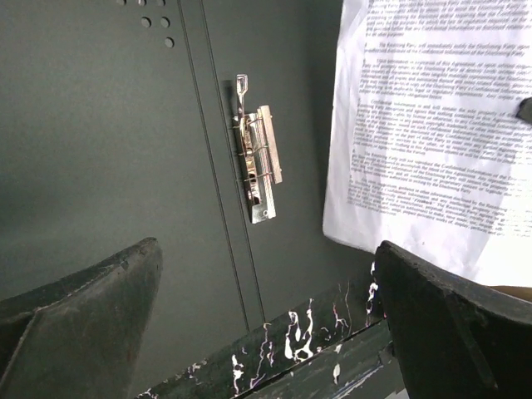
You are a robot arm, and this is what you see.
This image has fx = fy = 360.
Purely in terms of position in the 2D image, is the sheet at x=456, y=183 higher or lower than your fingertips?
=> higher
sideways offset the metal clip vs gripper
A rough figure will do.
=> left: 0.01 metres
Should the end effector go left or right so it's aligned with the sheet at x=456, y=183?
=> right
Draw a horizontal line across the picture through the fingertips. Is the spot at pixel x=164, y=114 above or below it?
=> above
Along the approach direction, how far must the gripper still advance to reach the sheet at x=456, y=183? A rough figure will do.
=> ~0.12 metres
